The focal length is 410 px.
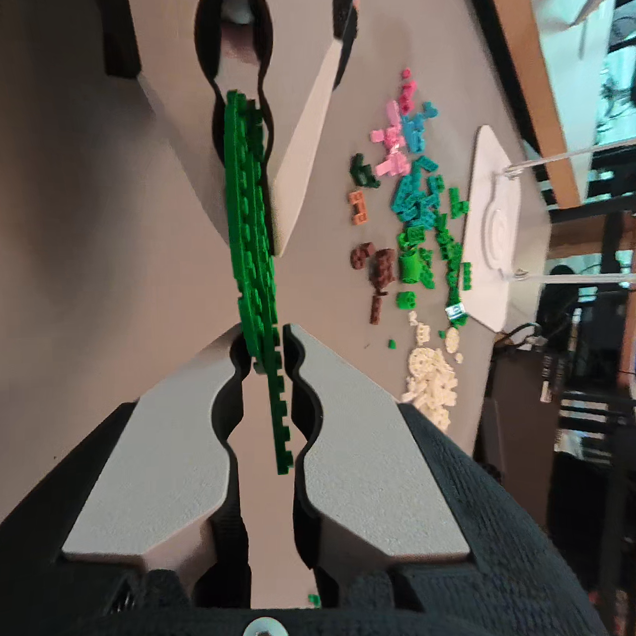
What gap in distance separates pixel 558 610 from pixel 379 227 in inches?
12.86

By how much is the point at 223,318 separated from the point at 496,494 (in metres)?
0.18

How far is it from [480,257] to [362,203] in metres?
0.26

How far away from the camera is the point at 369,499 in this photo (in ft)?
0.23

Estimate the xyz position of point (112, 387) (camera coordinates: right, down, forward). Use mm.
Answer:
(-98, 33, 179)

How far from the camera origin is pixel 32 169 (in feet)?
0.52

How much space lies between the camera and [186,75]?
5.11 inches

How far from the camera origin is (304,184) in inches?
5.53

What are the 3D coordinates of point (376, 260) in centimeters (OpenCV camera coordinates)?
(4.6, -4.6, 35.8)

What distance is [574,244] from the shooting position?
9.156ft

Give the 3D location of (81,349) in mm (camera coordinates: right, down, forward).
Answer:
(-106, 14, 169)

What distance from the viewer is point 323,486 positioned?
73mm

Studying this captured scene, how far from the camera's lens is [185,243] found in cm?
21.4

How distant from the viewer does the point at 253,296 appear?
116 millimetres

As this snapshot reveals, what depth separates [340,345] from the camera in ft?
1.05
